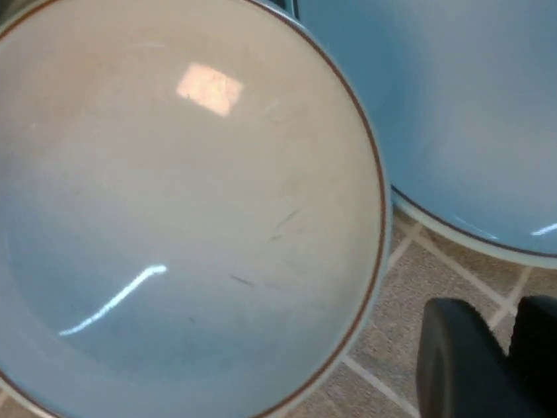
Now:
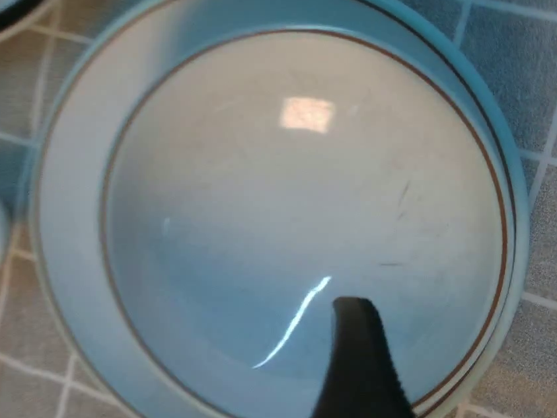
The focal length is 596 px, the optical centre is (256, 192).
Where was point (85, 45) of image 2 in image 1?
out of view
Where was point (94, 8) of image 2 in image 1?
out of view
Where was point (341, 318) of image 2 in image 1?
on the gripper
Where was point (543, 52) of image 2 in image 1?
out of view
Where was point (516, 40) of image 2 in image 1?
out of view
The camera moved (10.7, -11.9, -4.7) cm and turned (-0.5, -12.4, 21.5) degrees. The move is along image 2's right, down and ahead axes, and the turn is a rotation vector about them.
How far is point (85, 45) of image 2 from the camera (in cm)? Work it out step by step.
Same point in image 1: out of view, so can't triangulate
Depth ≈ 24.3 cm
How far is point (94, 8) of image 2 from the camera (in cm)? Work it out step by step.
Same point in image 1: out of view, so can't triangulate
Depth ≈ 24.1 cm
